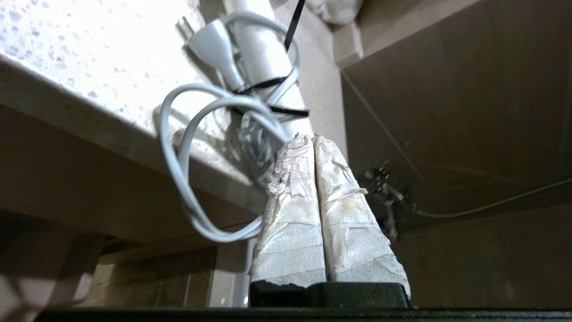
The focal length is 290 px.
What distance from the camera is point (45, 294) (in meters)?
0.54

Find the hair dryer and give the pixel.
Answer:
(259, 53)

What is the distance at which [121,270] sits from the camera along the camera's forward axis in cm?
61.5

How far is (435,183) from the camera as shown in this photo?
0.78m

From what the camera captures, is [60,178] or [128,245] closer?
[60,178]

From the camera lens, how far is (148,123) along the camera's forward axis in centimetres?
17.2

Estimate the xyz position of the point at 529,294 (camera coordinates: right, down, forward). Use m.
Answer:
(0.682, 0.370, 0.803)

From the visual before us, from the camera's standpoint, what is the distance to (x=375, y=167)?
71.9 centimetres

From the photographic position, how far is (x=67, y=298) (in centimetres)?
48.2

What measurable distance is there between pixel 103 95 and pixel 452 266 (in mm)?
1084

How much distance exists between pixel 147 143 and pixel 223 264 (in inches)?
14.40

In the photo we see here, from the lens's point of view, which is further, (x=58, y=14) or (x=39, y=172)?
(x=39, y=172)

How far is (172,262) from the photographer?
52.2 cm

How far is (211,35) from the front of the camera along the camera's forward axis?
0.701 ft

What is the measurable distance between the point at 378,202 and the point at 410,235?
1.239 feet

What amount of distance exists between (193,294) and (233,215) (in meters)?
0.22

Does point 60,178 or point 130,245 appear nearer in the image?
point 60,178

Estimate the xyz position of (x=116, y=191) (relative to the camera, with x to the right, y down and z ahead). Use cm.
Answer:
(-16.6, 2.8, 27.9)
